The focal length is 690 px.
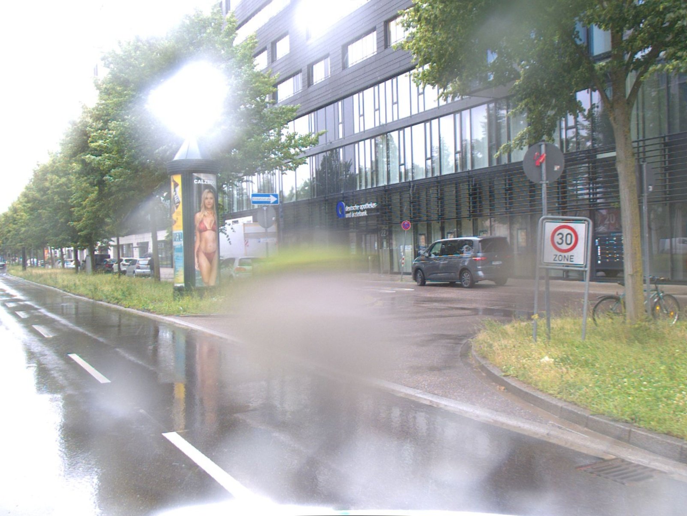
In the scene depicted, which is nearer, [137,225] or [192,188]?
[192,188]

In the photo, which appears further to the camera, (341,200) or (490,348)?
(341,200)

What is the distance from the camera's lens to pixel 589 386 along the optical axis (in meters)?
6.87

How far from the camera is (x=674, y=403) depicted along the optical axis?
6024mm

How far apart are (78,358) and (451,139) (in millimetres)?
27892

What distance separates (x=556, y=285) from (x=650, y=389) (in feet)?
65.4

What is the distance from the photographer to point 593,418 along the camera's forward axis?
610 centimetres

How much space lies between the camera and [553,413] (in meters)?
6.63

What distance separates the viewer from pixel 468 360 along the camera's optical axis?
392 inches

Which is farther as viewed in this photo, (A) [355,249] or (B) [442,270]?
(A) [355,249]

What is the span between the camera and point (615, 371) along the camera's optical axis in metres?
6.95

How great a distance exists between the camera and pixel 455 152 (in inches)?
1407

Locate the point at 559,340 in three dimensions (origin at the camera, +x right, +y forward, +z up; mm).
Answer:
(3201, 10243, -1158)

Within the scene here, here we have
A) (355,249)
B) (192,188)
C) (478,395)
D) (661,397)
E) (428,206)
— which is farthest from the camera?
(355,249)

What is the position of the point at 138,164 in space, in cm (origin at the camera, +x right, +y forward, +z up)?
(-774, 2622, 335)

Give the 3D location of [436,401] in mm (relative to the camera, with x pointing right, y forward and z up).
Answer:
(1001, 7490, -1473)

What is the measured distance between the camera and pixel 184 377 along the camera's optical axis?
21954 mm

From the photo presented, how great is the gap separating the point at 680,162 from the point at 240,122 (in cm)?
1795

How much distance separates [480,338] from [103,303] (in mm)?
19494

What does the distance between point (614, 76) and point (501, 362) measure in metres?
4.55

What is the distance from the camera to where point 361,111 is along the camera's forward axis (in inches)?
1743

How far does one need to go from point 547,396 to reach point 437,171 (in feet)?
101

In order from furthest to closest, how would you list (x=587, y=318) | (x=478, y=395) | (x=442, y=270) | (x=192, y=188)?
(x=442, y=270)
(x=192, y=188)
(x=587, y=318)
(x=478, y=395)
